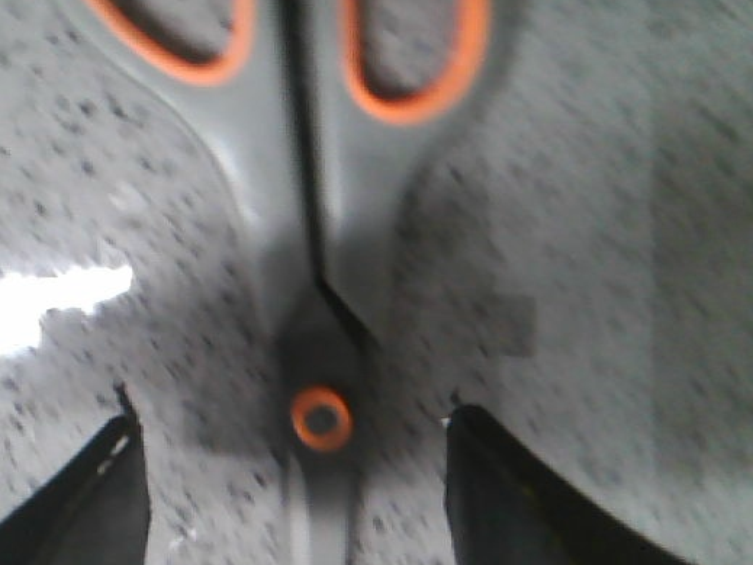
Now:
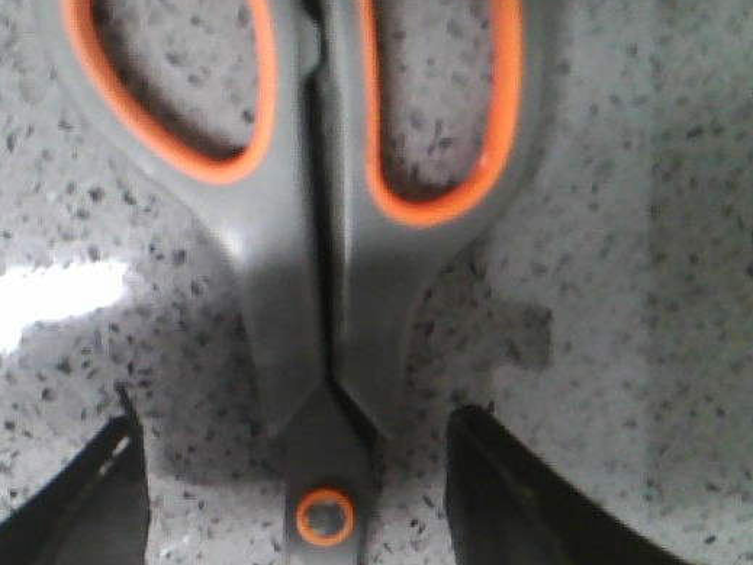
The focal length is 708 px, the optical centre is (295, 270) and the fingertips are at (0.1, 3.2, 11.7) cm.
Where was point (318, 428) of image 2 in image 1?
[310, 329]
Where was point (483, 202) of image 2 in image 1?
[457, 98]
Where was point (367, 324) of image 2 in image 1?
[353, 226]
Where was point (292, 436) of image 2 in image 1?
[285, 339]
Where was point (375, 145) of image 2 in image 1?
[349, 42]
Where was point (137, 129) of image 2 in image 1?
[121, 34]
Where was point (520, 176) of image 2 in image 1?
[490, 72]
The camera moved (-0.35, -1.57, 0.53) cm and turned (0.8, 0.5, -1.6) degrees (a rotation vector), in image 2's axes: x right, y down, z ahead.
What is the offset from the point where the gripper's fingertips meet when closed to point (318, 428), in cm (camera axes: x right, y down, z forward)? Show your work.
Same point in image 1: (310, 329)
Lens distortion: small
Without the rotation = (310, 329) rotated by (-0.8, -0.5, 1.6) degrees = (302, 339)
Parallax in y = 339 - 428 = -89 px
Pixels from centre = 339 - 270 = 69 px
Depth = (focal length · move down - pixels from centre · move ahead) / parallax = (708 · (-1.57) - 69 · 0.53) / (-89) = (-1111.56 - 36.57) / (-89) = -1148.13 / (-89) = 12.9 cm
Right of the camera = (x - centre x) · depth / focal length = (318 - 295) · 12.9 / 708 = 0.4 cm
Down from the camera = (y - centre y) · depth / focal length = (428 - 270) · 12.9 / 708 = 2.9 cm
Offset = (right, down, depth) - fingertips = (0.4, 2.9, 12.9) - (0.1, 3.2, 11.7) = (0.3, -0.3, 1.2) cm
Would the fingertips close on that exact spot? maybe
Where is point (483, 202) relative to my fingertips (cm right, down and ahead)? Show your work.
Same point in image 1: (457, 98)
Lens distortion: small
Without the rotation = (457, 98) rotated by (-0.8, -0.5, 1.6) degrees = (455, 113)
Parallax in y = 113 - 202 = -89 px
Pixels from centre = 113 - 270 = -157 px
Depth = (focal length · move down - pixels from centre · move ahead) / parallax = (708 · (-1.57) - (-157) · 0.53) / (-89) = (-1111.56 - (-83.21)) / (-89) = -1028.35 / (-89) = 11.6 cm
Right of the camera = (x - centre x) · depth / focal length = (483 - 295) · 11.6 / 708 = 3.1 cm
Down from the camera = (y - centre y) · depth / focal length = (202 - 270) · 11.6 / 708 = -1.1 cm
Offset = (right, down, depth) - fingertips = (3.1, -1.1, 11.6) - (0.1, 3.2, 11.7) = (3.0, -4.3, -0.1) cm
Would the fingertips close on that exact spot? no
